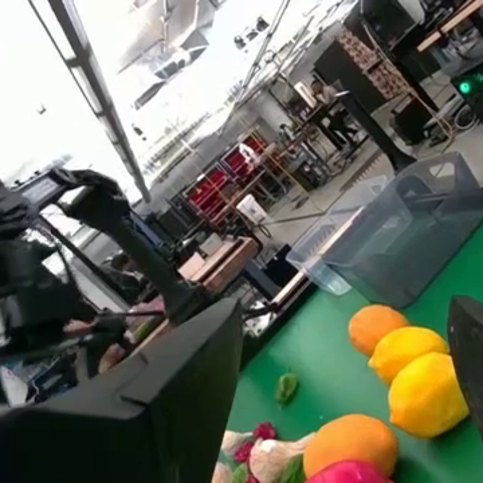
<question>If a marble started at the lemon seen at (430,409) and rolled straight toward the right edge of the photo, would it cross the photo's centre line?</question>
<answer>No</answer>
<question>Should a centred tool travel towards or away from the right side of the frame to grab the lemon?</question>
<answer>Towards</answer>
